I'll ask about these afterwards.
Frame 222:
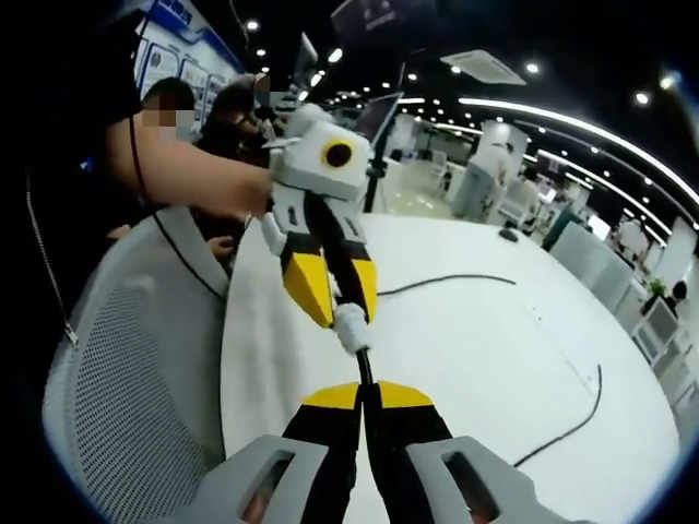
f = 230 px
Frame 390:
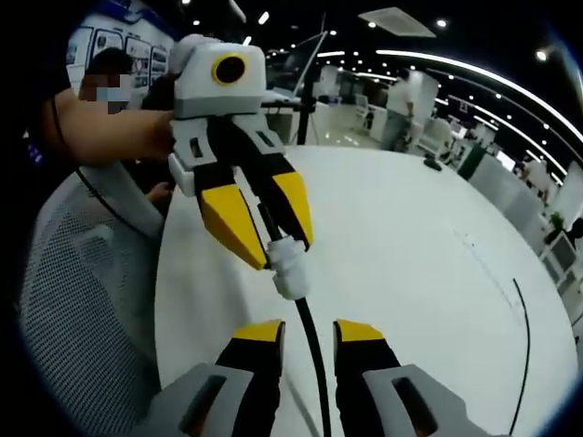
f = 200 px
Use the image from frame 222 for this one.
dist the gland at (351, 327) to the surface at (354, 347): 1.2cm
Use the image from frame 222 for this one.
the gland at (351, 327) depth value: 12.9cm
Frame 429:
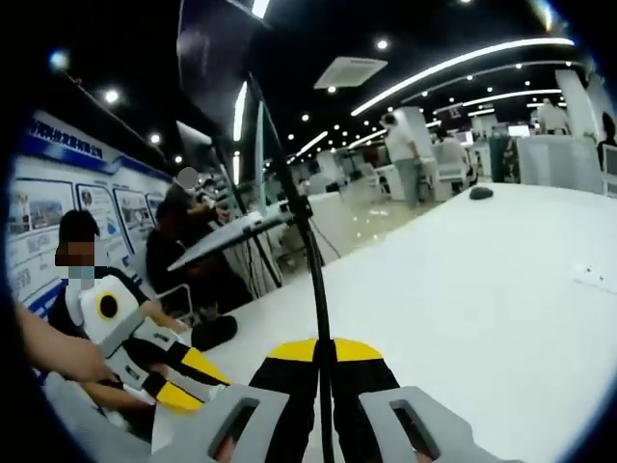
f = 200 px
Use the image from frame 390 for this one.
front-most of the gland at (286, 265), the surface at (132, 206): the gland at (286, 265)
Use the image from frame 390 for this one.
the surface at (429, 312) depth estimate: 20.0cm
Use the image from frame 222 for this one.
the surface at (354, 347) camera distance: 12.3cm
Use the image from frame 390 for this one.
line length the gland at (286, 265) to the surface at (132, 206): 27.6cm
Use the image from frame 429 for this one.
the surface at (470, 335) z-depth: 15.5cm
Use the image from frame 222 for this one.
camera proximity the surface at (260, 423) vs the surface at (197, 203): the surface at (260, 423)
